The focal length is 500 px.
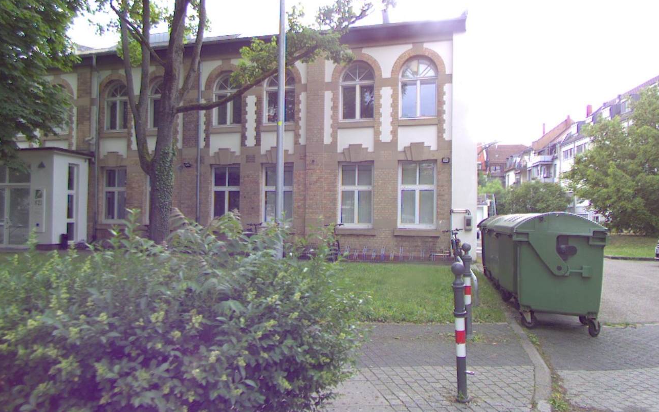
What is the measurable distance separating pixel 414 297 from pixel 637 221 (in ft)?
88.7

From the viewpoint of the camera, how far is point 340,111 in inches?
885

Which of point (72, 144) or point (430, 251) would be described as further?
point (72, 144)

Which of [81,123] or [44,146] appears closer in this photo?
[44,146]

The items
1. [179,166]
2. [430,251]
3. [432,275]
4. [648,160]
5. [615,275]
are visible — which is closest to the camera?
[432,275]

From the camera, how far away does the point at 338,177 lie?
1853 centimetres

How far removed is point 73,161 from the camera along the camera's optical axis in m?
19.5

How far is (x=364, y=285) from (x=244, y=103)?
11.9 meters

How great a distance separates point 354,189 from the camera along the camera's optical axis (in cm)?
1815

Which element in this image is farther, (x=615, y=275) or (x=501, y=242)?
(x=615, y=275)

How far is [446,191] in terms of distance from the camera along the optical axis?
17276mm

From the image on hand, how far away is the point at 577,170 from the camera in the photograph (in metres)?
31.5

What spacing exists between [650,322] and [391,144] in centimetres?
1130

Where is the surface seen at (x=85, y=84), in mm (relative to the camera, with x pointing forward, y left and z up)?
(20167, 10176, 4883)

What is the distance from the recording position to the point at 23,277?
840 centimetres

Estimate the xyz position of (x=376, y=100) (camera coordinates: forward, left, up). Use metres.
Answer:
(17.79, -1.60, 3.54)

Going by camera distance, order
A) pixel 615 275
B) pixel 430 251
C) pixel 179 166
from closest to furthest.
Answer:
pixel 615 275, pixel 430 251, pixel 179 166

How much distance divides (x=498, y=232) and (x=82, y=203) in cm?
1708

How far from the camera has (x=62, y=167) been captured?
61.4ft

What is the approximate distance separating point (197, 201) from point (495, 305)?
45.4 ft

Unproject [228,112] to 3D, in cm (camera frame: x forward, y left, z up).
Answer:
(1947, 396, 353)

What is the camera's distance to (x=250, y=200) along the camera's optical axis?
736 inches

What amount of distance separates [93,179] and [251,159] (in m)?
6.99
